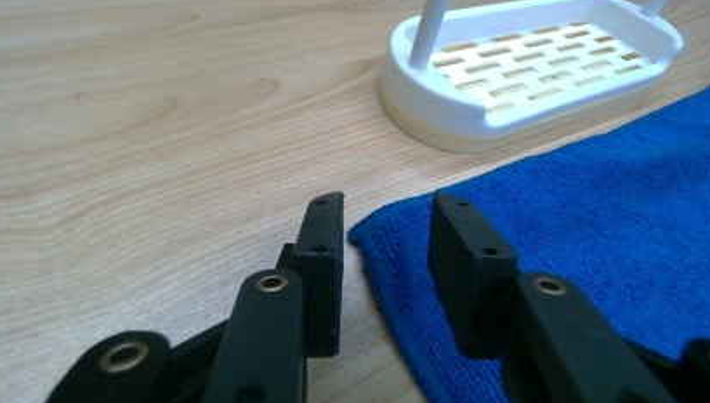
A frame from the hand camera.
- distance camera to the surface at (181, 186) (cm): 13.0
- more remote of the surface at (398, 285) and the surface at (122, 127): surface at (122, 127)
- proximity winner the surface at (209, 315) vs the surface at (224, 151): surface at (209, 315)
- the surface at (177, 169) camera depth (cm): 13.4
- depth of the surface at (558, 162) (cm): 16.0
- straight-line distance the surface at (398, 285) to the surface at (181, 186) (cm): 8.1
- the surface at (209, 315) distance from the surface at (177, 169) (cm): 5.6
